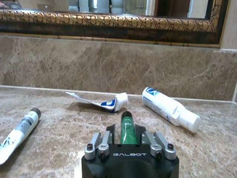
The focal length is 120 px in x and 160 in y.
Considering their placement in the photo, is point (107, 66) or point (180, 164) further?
point (107, 66)

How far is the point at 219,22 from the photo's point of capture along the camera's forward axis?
331 millimetres

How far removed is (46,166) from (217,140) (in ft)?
0.957

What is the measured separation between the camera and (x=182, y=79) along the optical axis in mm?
375

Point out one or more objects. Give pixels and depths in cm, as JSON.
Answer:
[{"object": "flattened blue-and-white tube", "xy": [109, 104], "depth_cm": 29.8}, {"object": "plump white tube", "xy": [169, 109], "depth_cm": 25.5}, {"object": "thin black-capped tube", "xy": [20, 129], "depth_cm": 18.9}, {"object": "small green tube", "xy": [127, 130], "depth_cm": 19.9}]

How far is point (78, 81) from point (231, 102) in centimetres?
49.1

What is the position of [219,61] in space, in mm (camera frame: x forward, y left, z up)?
(360, -303, 68)

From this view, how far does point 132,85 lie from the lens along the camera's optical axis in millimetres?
385

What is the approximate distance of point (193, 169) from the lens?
173 millimetres

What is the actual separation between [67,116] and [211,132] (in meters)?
0.310

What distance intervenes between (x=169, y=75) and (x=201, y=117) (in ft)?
0.411

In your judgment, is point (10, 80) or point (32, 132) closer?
point (32, 132)

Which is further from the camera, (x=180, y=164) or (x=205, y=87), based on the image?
(x=205, y=87)

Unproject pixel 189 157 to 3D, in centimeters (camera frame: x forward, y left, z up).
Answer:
(19.1, -11.3, -7.9)

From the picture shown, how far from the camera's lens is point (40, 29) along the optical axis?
0.361 metres

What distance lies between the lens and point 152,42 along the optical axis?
1.171 ft

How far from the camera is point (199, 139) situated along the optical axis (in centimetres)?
22.6

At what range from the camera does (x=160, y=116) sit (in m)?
0.288
